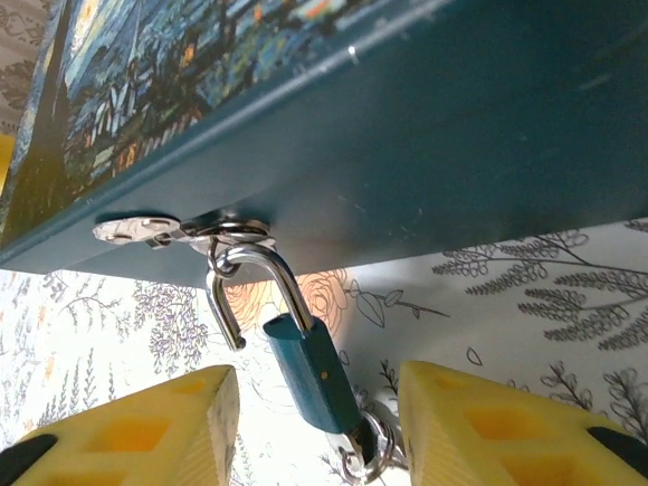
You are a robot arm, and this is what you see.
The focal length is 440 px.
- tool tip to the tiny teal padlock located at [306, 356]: 0.006 meters.
